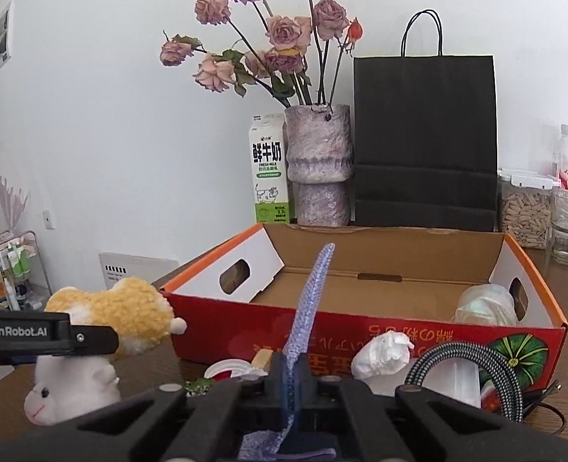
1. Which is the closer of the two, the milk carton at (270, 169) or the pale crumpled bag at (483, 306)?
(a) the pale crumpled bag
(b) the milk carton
a
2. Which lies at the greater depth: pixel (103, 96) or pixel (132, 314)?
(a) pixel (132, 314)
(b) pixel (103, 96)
b
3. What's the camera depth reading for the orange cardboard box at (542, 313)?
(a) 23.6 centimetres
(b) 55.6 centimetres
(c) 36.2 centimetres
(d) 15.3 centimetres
a
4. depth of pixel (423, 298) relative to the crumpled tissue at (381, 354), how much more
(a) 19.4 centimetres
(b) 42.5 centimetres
a
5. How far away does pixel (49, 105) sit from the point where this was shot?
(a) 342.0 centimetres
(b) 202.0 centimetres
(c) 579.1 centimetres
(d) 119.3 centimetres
d
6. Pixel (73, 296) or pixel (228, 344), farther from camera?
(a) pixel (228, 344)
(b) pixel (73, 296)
a
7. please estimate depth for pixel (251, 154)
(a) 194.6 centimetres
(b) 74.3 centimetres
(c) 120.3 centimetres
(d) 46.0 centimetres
b
